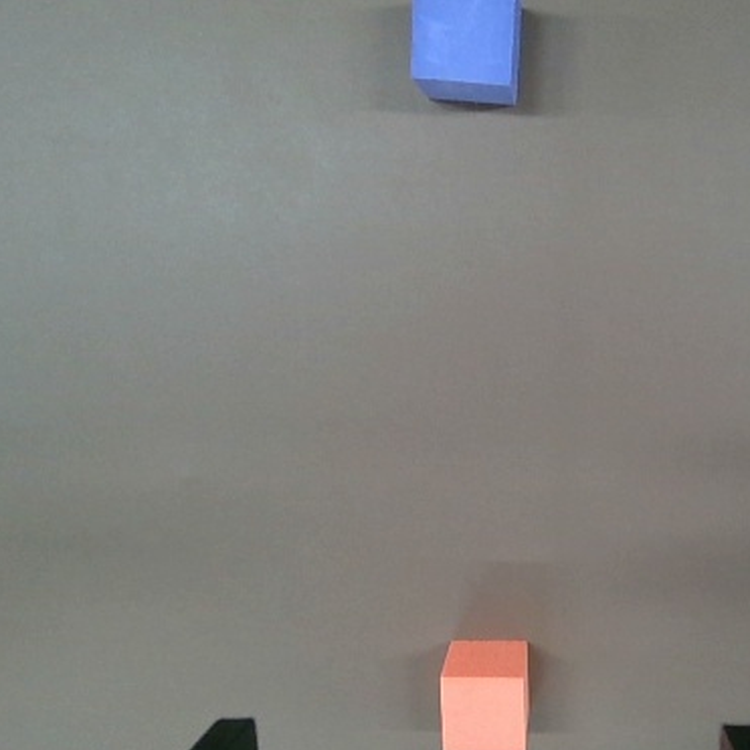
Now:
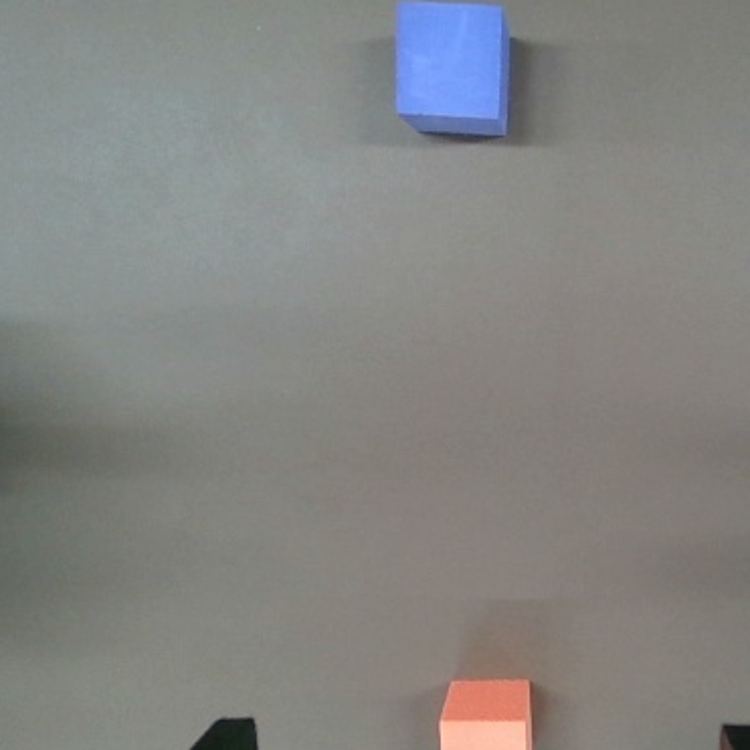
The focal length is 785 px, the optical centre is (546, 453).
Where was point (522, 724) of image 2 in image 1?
[520, 683]
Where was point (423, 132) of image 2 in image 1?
[435, 99]
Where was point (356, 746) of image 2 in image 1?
[357, 704]
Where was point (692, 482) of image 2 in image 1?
[690, 448]
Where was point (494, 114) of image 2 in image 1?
[506, 81]
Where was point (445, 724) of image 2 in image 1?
[445, 682]
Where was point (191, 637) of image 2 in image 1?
[196, 594]
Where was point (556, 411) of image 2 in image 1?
[560, 376]
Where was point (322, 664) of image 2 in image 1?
[325, 622]
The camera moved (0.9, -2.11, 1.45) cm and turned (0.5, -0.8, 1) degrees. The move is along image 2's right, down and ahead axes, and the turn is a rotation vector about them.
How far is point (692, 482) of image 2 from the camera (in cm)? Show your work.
Same point in image 1: (690, 448)
Lens distortion: small
Without the rotation = (690, 448) rotated by (-0.5, 0.8, -1) degrees = (701, 452)
Shift in y = 452 - 482 = -30 px
Pixels from centre = 452 - 453 = -1 px
Depth = (focal length * move down - pixels from centre * move ahead) / shift = (785 * (-2.11) - (-1) * 1.45) / (-30) = (-1656.35 - (-1.45)) / (-30) = -1654.9 / (-30) = 55.2 cm
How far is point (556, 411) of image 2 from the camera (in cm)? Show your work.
Same point in image 1: (560, 376)
Lens distortion: small
Without the rotation = (560, 376) rotated by (-0.5, 0.8, -1) degrees = (570, 383)
Shift in y = 383 - 411 = -28 px
Pixels from centre = 383 - 453 = -70 px
Depth = (focal length * move down - pixels from centre * move ahead) / shift = (785 * (-2.11) - (-70) * 1.45) / (-28) = (-1656.35 - (-101.5)) / (-28) = -1554.85 / (-28) = 55.5 cm
